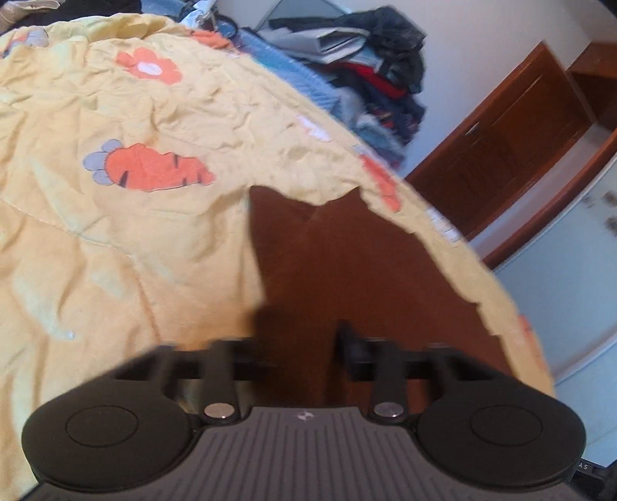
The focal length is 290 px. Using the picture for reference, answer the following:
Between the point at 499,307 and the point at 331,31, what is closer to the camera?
the point at 499,307

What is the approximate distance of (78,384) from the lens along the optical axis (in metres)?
0.079

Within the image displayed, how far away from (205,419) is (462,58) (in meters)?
2.477

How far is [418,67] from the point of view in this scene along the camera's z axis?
4.832 feet

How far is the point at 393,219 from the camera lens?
37.2cm

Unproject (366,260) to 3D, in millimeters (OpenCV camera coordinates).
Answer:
(55, 3, 256)

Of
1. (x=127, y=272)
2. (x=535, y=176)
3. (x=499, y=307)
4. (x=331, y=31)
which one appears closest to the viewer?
(x=127, y=272)

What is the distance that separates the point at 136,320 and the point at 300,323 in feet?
0.295

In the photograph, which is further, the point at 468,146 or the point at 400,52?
the point at 468,146

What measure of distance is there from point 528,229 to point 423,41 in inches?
59.59

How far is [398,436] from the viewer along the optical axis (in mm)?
50

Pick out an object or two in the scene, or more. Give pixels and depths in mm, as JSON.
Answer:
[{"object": "brown wooden door", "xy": [501, 154], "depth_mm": 1896}, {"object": "small brown garment", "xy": [347, 266], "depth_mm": 231}]

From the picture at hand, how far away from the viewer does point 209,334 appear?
0.433 ft

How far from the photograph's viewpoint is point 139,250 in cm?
13.2

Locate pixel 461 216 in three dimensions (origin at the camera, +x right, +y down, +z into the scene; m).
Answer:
(1.405, -0.359, 2.307)

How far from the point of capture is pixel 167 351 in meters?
0.086

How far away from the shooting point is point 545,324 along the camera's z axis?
2.740ft

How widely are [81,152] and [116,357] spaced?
13.4 centimetres
